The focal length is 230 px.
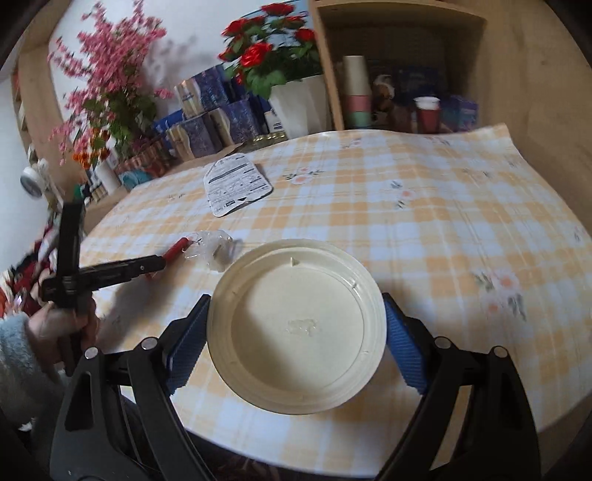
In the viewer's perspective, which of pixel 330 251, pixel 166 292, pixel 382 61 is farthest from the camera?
pixel 382 61

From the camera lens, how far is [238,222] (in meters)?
0.324

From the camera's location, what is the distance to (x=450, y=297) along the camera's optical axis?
0.533 ft

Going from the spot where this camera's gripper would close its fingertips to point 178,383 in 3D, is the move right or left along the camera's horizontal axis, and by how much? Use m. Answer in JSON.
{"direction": "left", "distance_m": 0.046}

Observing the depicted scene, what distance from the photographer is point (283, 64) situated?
409 mm

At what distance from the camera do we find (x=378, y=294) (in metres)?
0.103

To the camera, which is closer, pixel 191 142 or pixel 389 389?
pixel 389 389

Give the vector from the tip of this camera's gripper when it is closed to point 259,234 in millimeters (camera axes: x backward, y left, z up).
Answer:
(-163, 49, 41)

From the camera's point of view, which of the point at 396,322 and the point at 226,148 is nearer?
the point at 396,322

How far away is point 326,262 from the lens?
11.7 cm

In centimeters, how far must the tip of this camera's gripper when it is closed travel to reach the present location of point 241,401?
10.0

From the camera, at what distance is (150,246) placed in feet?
1.109

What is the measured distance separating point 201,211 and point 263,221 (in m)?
0.146

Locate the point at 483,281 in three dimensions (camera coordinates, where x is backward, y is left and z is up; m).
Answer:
(-0.160, -0.178, -0.042)

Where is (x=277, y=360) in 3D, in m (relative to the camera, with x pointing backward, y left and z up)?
(-0.098, 0.009, -0.059)

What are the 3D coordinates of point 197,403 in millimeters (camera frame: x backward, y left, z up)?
(-138, 82, -138)

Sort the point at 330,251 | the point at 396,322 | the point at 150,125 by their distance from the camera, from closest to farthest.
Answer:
the point at 396,322 < the point at 330,251 < the point at 150,125

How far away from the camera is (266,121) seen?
779mm

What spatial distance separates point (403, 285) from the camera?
187 mm

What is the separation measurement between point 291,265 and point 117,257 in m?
0.410

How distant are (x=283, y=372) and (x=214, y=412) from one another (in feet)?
0.337

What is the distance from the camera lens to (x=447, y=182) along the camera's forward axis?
0.289 m

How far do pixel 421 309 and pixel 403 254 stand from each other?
6.5 centimetres

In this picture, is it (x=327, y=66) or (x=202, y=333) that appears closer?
(x=202, y=333)

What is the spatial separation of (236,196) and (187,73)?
0.875 metres

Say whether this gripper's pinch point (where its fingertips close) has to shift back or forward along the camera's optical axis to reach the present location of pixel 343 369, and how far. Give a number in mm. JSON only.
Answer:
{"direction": "back", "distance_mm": 39}

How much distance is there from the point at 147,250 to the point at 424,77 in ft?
2.973
